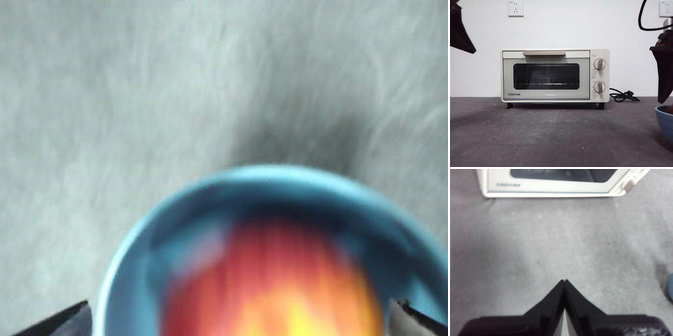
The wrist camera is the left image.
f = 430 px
Where does the blue bowl near column 125, row 288 sit laterally compared with the fingertips?
a. 4.2 centimetres to the right
b. 4.2 centimetres to the left

b

distance from camera to the blue bowl near column 125, row 288?
a. 3.5 centimetres
b. 7.2 centimetres
c. 14.9 centimetres

c

